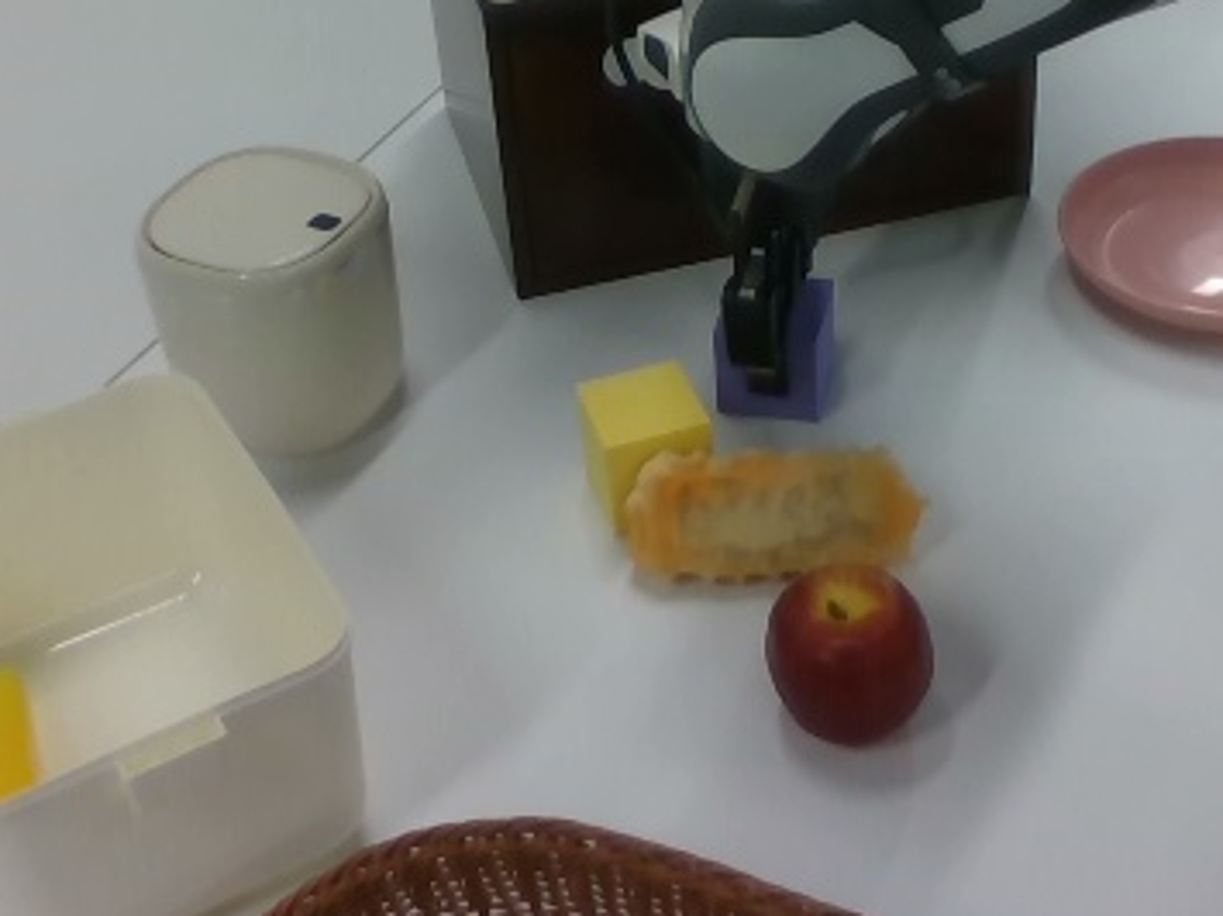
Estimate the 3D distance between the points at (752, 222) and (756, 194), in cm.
1.8
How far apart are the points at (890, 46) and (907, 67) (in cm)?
1.1
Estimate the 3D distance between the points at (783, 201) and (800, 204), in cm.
1.1
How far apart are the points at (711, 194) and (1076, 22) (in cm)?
33.4
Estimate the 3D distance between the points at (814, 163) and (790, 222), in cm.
18.5
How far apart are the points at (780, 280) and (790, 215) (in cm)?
4.9
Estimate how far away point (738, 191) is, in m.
1.109
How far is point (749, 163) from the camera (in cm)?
94.7
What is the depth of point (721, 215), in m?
1.127
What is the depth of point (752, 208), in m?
1.111
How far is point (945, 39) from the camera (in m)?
0.859
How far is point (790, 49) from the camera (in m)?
0.906
